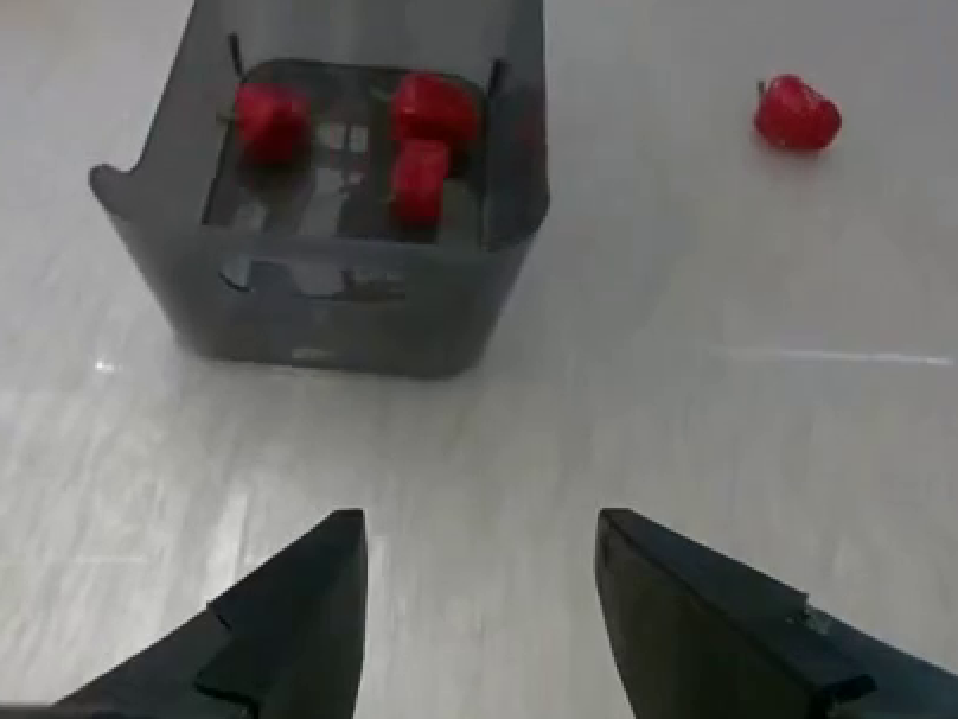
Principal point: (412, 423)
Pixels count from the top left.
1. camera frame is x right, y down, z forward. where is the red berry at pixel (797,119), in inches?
(7.0, -5.5, 13.8)
